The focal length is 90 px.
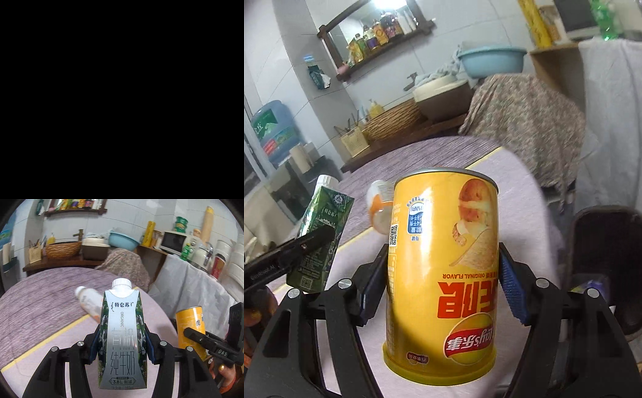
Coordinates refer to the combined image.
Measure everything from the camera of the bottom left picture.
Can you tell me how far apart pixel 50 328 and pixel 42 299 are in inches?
5.54

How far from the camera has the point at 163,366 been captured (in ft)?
0.164

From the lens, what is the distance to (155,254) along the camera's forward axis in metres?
1.074

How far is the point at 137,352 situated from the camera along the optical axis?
75mm

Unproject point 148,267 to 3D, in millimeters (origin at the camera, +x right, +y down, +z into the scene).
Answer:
(371, -479, 1221)

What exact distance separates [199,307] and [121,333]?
162 mm

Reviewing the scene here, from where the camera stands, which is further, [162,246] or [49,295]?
[162,246]

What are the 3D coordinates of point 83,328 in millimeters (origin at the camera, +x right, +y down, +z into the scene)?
(-96, 67, 210)

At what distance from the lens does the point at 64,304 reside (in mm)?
253

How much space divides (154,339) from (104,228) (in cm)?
126.4

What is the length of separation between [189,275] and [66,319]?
737 millimetres

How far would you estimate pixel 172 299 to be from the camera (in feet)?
2.185

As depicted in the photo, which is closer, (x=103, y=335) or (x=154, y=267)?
(x=103, y=335)

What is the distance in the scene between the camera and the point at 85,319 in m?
0.235

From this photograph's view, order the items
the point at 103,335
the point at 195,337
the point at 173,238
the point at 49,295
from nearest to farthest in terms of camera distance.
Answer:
1. the point at 103,335
2. the point at 195,337
3. the point at 49,295
4. the point at 173,238

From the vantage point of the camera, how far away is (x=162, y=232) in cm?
83.3

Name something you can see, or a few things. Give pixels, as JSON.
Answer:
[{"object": "table", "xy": [38, 308]}]

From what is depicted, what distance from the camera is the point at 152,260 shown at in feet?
3.704
